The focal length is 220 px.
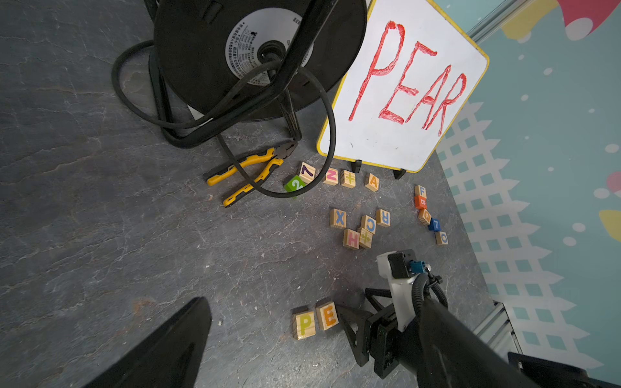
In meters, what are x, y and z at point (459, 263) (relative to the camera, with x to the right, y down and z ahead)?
(0.401, 0.192, 0.596)

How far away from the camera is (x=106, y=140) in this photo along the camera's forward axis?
0.273 m

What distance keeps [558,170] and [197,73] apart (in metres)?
0.798

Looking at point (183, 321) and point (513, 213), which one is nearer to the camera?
point (183, 321)

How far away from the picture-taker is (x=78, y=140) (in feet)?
0.850

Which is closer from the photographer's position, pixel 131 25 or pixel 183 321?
pixel 183 321

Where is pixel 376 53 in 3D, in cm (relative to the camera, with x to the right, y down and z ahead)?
(10.3, -20.6, 35.2)

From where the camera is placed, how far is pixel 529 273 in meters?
0.589

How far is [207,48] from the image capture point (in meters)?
0.217

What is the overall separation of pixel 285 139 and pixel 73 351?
1.199ft

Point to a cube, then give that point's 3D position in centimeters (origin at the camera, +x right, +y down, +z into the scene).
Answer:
[372,181], at (13.6, -1.4, 49.6)

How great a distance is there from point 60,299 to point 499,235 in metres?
0.908

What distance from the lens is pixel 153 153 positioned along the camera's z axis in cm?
29.6

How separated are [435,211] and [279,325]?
51.3 centimetres

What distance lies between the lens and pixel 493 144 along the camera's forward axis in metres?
0.645

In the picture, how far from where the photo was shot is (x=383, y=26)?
33.3cm

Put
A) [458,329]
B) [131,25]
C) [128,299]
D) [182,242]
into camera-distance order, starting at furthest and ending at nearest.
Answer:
[131,25] → [182,242] → [128,299] → [458,329]

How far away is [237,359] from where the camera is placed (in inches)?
10.70
